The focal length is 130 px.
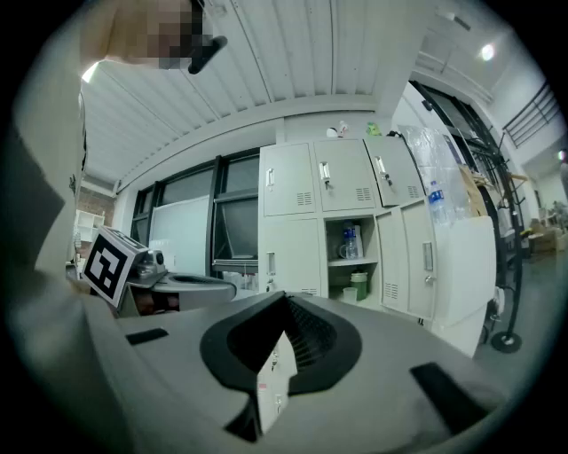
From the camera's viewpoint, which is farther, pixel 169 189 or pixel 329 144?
pixel 169 189

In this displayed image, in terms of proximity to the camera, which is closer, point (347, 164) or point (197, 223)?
point (347, 164)

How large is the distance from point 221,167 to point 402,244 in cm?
211.1

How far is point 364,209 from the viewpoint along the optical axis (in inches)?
22.36

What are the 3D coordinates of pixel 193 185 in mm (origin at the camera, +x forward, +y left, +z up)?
(1898, 1475, 661)

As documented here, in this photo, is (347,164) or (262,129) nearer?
(347,164)

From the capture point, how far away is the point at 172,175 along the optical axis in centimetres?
201.9

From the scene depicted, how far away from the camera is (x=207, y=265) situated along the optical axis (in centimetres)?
143.7

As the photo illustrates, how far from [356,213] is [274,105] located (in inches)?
63.09

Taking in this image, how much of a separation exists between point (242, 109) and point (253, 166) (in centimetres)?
76.9

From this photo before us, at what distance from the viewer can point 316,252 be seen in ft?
1.91

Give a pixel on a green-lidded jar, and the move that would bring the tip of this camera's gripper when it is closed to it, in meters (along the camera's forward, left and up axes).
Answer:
(359, 285), offset (0.478, -0.383, -0.241)

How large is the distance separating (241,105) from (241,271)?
2.02m

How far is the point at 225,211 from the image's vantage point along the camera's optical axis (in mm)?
1619

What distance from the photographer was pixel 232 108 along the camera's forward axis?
1300mm

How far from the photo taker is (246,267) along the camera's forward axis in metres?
1.45

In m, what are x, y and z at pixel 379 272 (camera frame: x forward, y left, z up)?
(0.511, -0.427, -0.209)

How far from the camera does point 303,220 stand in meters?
0.62
